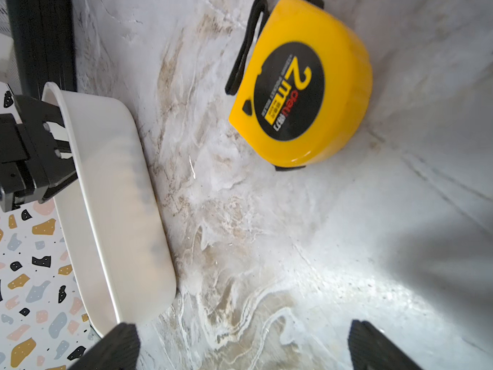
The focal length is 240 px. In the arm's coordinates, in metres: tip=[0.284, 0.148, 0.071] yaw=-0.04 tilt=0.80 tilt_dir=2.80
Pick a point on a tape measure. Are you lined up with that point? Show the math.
Tape measure: pixel (303, 89)
Spot straight below the gripper: (319, 275)
Offset right in the image ≈ 0.002 m
Offset up in the image ≈ 0.087 m
Image right, in the arm's axes = (cos(yaw), sin(yaw)) = (cos(-0.04), sin(-0.04)) = (0.999, -0.040)
Image up, in the arm's axes = (-sin(yaw), cos(yaw)) = (0.040, 0.999)
Move = offset right * image right + offset up * image up = 0.002 * (0.999, -0.040) + 0.087 * (0.040, 0.999) = (0.005, 0.087) m
New position = tip + move = (0.284, 0.148) + (0.005, 0.087) = (0.289, 0.235) m
Distance to move = sqrt(0.005^2 + 0.087^2) = 0.087 m
Lined up (within 0.02 m)? 0.087 >= 0.02, so no
